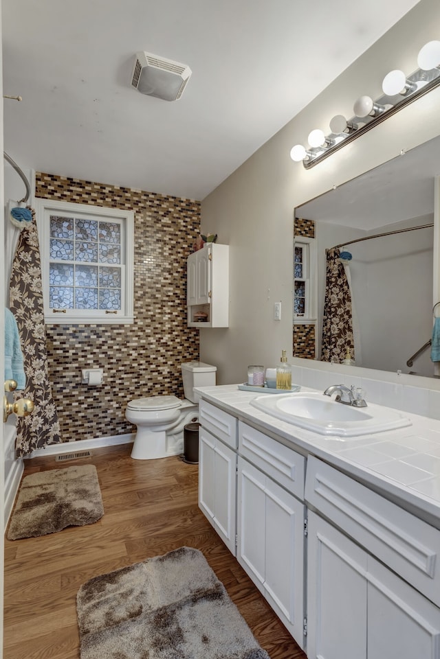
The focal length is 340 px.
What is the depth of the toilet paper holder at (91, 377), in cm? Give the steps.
Endpoints: (81, 377), (103, 377)
Physical size ~ 19.6 cm
Size in pixels = 103 - 81 = 22 px
Depth = focal length * physical size / size in pixels = 340 * 19.6 / 22 = 302.9 cm
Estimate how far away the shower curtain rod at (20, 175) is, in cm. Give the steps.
Endpoints: (4, 151), (22, 203)
Physical size ~ 38.6 cm
Size in pixels = sqrt((22 - 4)**2 + (203 - 151)**2) = 55 px
Depth = focal length * physical size / size in pixels = 340 * 38.6 / 55 = 238.6 cm
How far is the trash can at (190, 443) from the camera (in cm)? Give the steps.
Endpoints: (191, 422), (190, 464)
Physical size ~ 35.8 cm
Size in pixels = sqrt((191 - 190)**2 + (464 - 422)**2) = 42 px
Depth = focal length * physical size / size in pixels = 340 * 35.8 / 42 = 289.8 cm
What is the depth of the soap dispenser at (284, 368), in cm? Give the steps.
Endpoints: (284, 350), (283, 390)
Physical size ~ 22.3 cm
Size in pixels = sqrt((284 - 283)**2 + (390 - 350)**2) = 40 px
Depth = focal length * physical size / size in pixels = 340 * 22.3 / 40 = 189.6 cm
